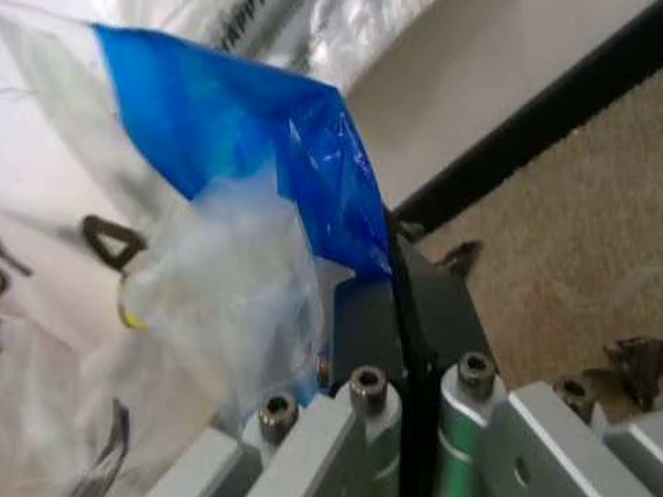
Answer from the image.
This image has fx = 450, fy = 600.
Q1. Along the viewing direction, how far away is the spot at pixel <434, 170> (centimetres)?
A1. Approximately 54.6 centimetres

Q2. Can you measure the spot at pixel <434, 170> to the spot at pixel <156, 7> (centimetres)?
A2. Approximately 33.5 centimetres

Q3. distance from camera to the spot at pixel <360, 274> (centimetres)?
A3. Approximately 13.0 centimetres

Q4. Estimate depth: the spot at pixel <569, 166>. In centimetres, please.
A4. Approximately 46.0 centimetres

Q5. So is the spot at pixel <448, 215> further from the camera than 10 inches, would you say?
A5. Yes

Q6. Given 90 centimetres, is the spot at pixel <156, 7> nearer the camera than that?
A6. Yes

